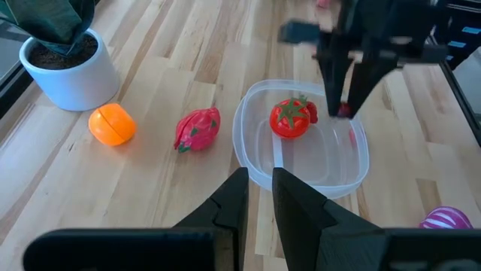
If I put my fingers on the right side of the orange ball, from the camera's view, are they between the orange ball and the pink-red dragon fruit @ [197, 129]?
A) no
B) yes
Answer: B)
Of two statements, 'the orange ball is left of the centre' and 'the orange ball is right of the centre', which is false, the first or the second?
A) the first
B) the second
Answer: B)
